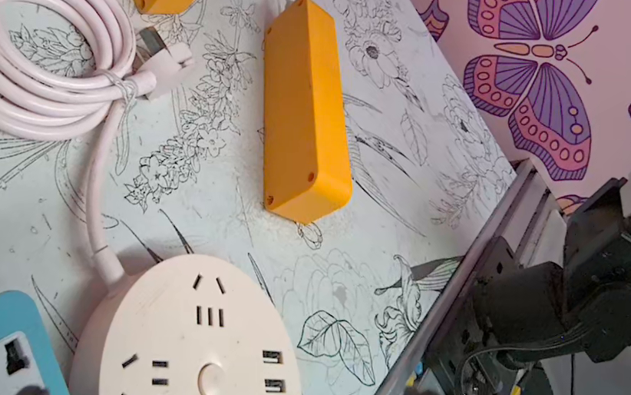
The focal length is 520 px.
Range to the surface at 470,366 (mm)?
About 415 millimeters.

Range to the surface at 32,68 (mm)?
About 231 millimeters.

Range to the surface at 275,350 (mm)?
About 269 millimeters.

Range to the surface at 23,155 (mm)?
About 230 millimeters.

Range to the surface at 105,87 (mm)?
About 260 millimeters.

